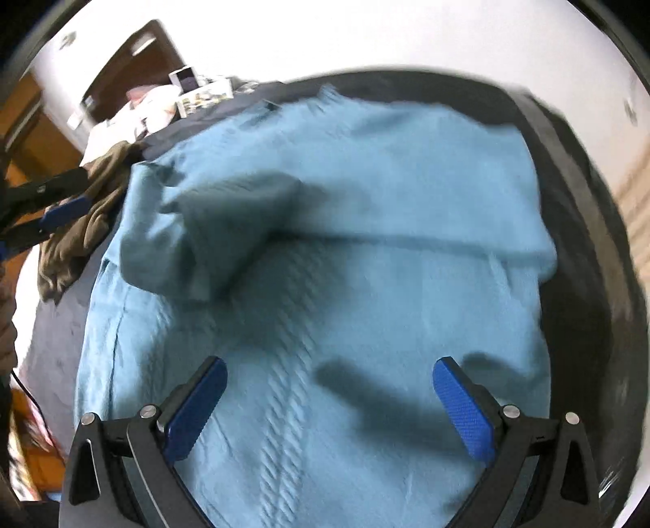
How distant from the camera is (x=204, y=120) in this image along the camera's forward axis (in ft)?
1.04

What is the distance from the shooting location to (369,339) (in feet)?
0.48

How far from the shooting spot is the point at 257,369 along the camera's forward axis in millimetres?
155

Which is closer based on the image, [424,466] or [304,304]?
[424,466]

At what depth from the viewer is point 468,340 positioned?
0.426 feet

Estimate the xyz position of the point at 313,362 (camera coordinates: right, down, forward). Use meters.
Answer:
(-0.008, 0.050, 0.149)

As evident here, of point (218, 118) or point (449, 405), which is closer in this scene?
point (449, 405)

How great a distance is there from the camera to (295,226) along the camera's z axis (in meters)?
0.19

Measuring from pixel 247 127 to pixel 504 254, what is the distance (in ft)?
1.00

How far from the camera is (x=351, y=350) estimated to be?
147 mm

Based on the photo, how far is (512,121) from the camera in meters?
0.20

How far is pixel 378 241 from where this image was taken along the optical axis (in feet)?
0.56

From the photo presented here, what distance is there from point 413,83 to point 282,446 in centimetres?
41.9

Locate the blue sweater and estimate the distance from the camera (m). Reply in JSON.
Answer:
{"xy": [366, 264], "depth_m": 0.166}

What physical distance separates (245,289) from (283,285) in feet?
0.10

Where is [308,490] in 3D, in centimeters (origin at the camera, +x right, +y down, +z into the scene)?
(-1.0, 12.7, 11.2)

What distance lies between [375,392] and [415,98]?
1.050ft

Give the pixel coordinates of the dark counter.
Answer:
[585, 252]

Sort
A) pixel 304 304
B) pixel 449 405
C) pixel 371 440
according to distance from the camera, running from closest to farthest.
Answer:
pixel 449 405
pixel 371 440
pixel 304 304
